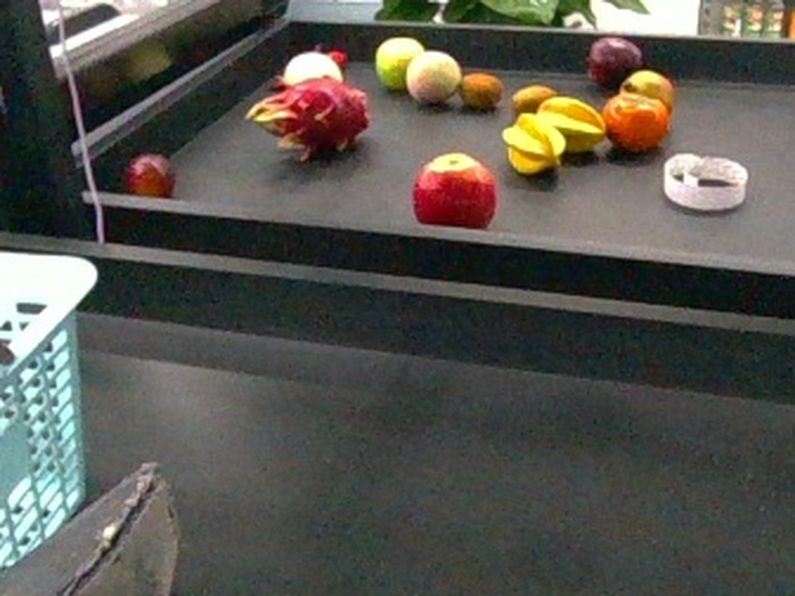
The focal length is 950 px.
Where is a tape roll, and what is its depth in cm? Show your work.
Position in the image: (696, 183)
Edge pixels: (666, 178), (746, 188)
Size in pixels = √((746 − 666)² + (188 − 178)²) = 81 px
Real size ≈ 9.6 cm
Distance = focal length × real size / size in pixels = 950 × 9.6 / 81 = 112.6 cm
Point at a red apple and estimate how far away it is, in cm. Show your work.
Position in the image: (450, 192)
Edge pixels: (412, 191), (495, 191)
Size in pixels = 495 − 412 = 83 px
Real size ≈ 9.4 cm
Distance = focal length × real size / size in pixels = 950 × 9.4 / 83 = 107.6 cm
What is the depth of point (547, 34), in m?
1.59
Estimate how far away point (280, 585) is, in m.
0.64
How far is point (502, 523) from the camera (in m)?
0.68
